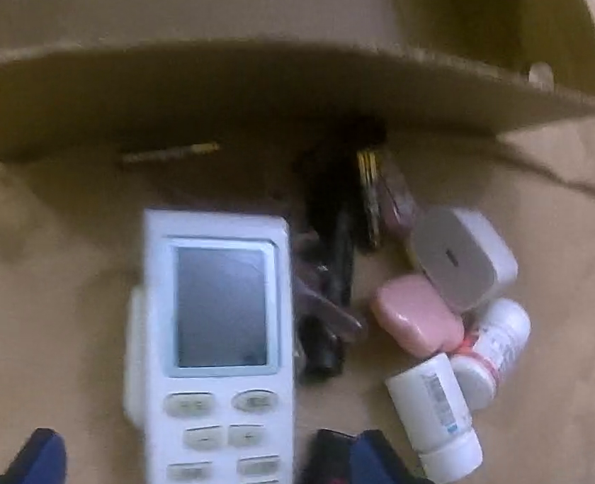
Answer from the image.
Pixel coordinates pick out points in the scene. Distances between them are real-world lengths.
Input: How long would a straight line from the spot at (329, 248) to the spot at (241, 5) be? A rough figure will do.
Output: 0.13 m
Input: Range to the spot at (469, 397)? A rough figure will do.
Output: 0.16 m
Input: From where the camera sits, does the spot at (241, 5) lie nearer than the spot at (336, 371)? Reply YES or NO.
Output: NO
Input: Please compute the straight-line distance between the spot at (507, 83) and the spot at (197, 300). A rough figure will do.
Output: 0.13 m
